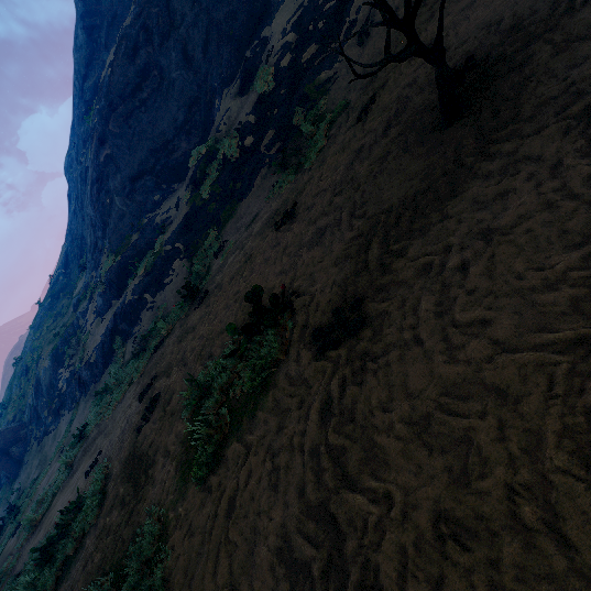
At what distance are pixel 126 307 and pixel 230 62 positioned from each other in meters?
12.9

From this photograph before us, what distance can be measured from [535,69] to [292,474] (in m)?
4.43

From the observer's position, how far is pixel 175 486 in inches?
190

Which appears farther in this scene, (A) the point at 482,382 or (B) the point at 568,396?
(A) the point at 482,382

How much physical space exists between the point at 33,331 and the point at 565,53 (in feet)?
146

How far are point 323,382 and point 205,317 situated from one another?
20.5ft

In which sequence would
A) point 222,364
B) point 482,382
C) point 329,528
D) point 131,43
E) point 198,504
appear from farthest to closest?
point 131,43 > point 222,364 > point 198,504 > point 329,528 > point 482,382

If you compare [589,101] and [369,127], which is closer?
[589,101]

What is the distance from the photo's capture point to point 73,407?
22220mm

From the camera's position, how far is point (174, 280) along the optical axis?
15.3 m

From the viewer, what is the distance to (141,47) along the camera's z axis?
20.1m

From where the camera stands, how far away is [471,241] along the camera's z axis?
2762mm

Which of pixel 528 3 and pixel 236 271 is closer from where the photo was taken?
pixel 528 3

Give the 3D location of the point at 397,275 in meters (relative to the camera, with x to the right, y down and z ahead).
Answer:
(0.99, -0.19, 3.33)

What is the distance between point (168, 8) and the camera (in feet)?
62.7

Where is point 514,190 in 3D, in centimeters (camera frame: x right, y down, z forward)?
(173, -83, 268)

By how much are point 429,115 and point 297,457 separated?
458 cm

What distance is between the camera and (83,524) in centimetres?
707

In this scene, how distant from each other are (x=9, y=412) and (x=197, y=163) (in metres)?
32.5

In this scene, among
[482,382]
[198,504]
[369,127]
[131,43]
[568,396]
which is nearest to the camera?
[568,396]

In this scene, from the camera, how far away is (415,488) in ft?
6.75

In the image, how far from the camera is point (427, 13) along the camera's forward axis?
6.91 m

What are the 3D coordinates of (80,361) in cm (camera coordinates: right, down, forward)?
(-1256, 385, 2142)
